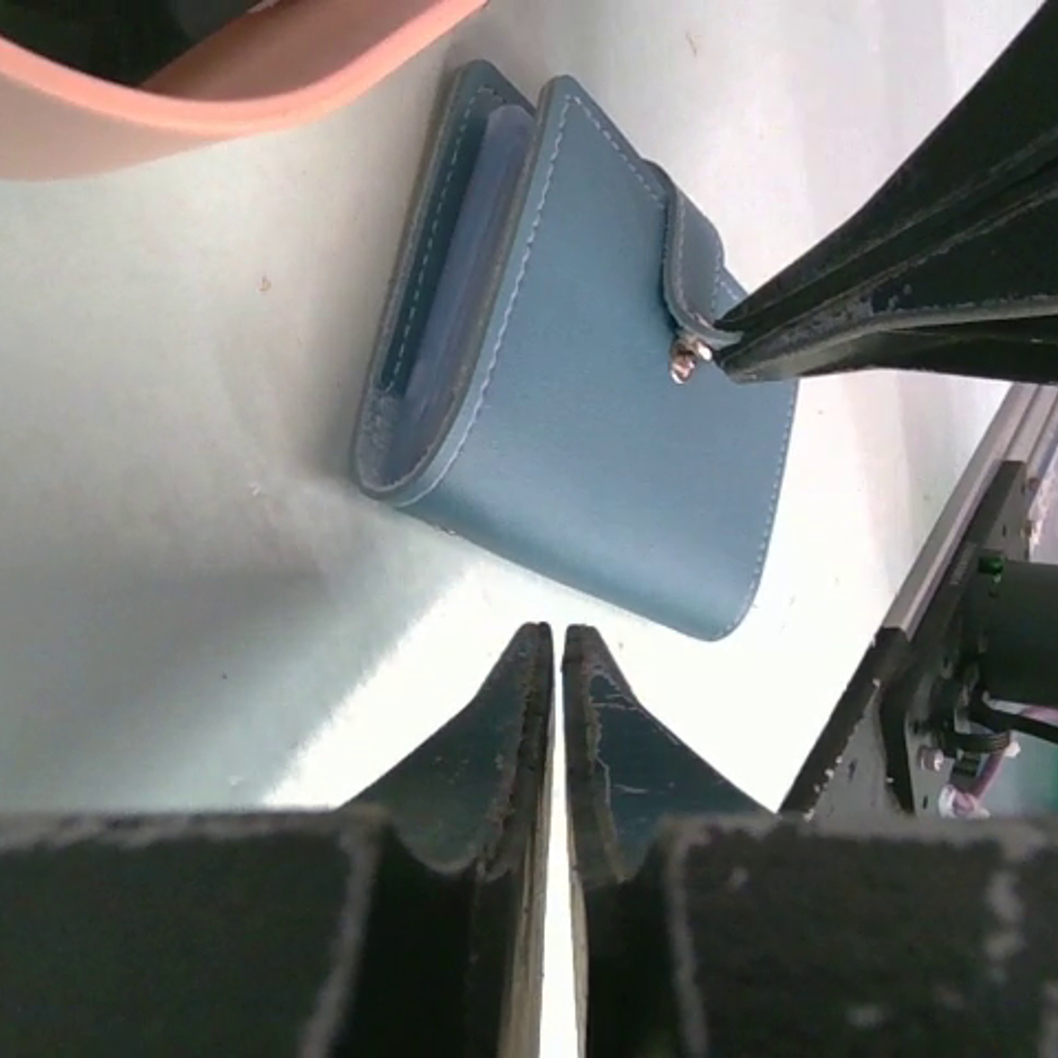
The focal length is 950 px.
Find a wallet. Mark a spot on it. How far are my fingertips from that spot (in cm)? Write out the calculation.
Where the fingertips would meet: at (556, 646), depth ≈ 14.9 cm
Wallet: at (558, 439), depth ≈ 15.4 cm
Ahead = object depth - fingertip depth = 15.4 - 14.9 = 0.5 cm
Right of the fingertips ≈ 0.0 cm
Down from the fingertips ≈ -3.3 cm
Distance = √(ahead² + right² + down²) = √(0.5² + 0.0² + (-3.3)²) = 3.3 cm
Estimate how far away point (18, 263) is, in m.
0.106
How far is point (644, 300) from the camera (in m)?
0.171
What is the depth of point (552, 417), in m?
0.152
